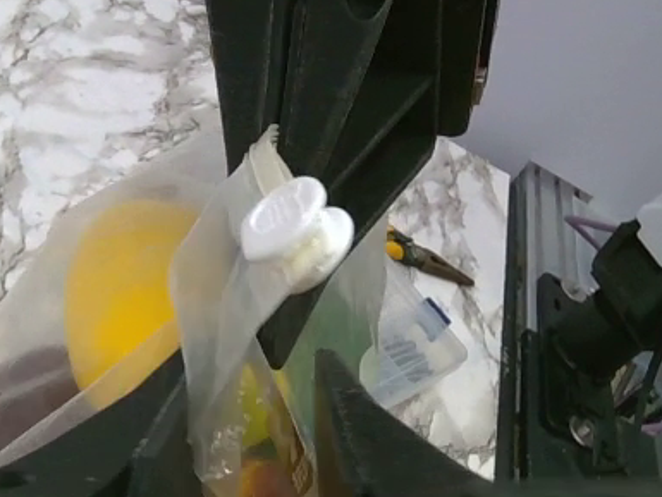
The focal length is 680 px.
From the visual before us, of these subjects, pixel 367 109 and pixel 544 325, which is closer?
pixel 367 109

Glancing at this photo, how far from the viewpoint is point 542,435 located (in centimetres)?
52.3

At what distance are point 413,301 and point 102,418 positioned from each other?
0.459 m

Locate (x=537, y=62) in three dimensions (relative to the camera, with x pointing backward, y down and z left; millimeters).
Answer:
(-778, -207, -230)

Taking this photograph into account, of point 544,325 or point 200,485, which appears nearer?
point 200,485

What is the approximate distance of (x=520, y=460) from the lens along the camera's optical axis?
501 millimetres

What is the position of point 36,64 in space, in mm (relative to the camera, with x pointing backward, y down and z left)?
(-553, -154, 246)

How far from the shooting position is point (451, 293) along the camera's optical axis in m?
0.603

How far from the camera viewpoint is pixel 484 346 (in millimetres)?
572

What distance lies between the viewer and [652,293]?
51.1 centimetres

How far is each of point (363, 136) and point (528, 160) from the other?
735 millimetres

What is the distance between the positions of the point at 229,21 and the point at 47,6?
56.8cm

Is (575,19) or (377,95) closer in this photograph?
(377,95)

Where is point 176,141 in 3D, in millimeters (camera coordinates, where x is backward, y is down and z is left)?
(-568, -90, 131)

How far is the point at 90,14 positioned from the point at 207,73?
0.404 feet

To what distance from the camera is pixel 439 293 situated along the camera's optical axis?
595 millimetres

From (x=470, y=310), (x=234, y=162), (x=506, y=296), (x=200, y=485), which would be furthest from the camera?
(x=506, y=296)

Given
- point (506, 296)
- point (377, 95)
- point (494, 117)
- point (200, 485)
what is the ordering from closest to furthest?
point (200, 485), point (377, 95), point (506, 296), point (494, 117)

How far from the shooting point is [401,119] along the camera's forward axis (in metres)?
0.179

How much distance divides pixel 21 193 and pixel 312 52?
380 mm

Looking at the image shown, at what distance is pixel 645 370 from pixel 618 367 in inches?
2.30

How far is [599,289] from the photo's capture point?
574mm

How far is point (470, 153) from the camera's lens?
2.652 feet
